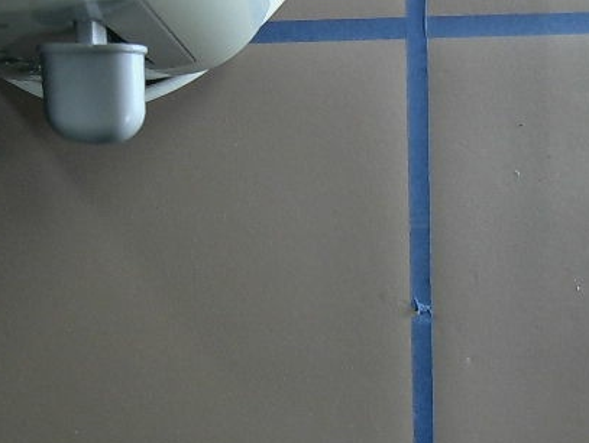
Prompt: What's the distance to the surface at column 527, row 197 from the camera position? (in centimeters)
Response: 32.4 cm

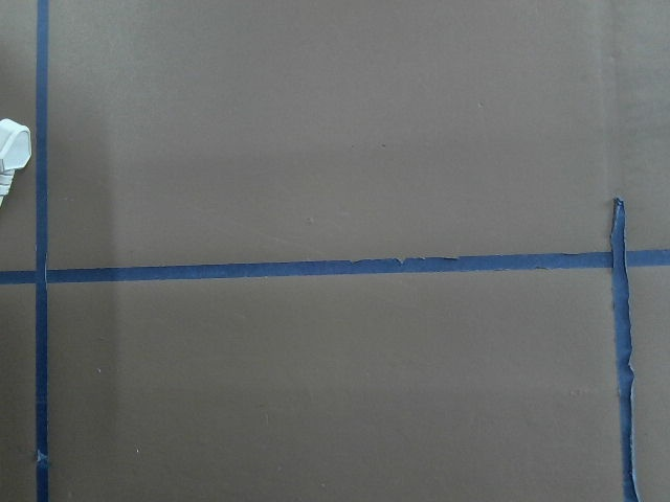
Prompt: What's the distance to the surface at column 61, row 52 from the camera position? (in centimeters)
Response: 37.4 cm

